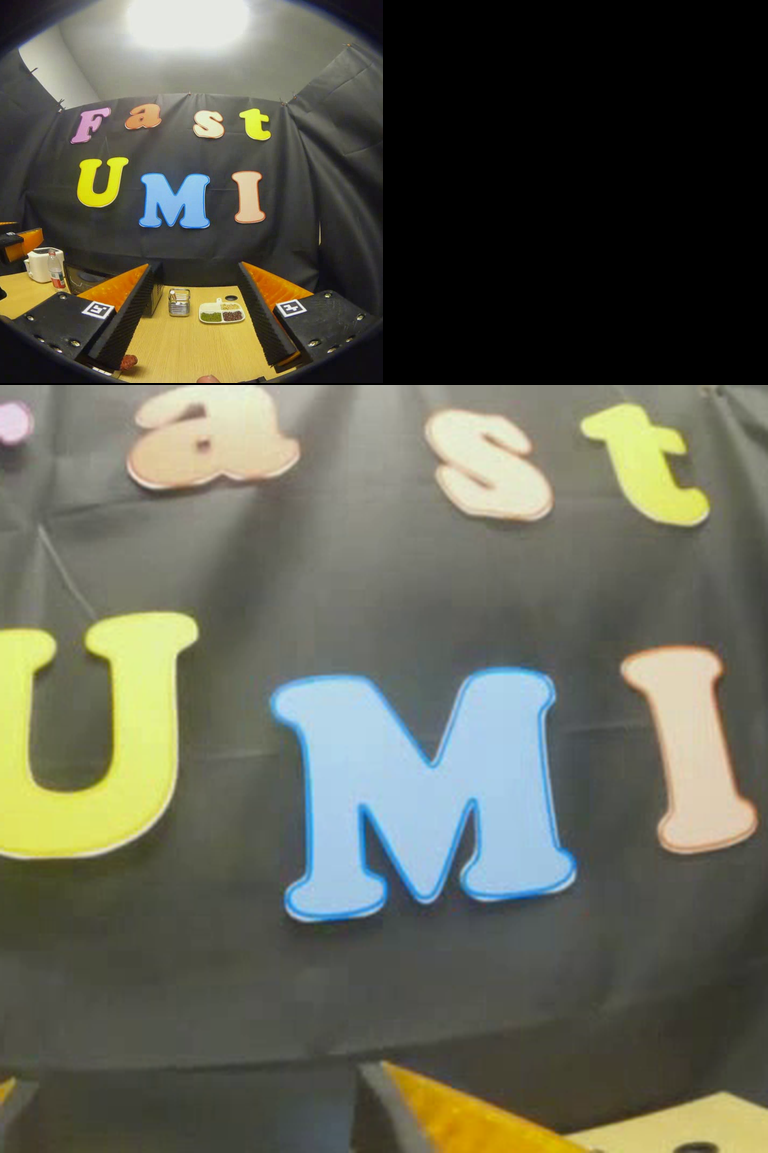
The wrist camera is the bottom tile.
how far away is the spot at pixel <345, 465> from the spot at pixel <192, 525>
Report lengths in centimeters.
approximately 27.1 centimeters
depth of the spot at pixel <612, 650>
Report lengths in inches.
approximately 38.5 inches
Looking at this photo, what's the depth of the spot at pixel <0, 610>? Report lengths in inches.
approximately 32.0 inches
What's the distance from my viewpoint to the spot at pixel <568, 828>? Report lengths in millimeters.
approximately 883 millimeters
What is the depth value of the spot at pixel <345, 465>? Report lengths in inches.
approximately 38.5 inches
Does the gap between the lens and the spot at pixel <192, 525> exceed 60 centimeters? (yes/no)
yes
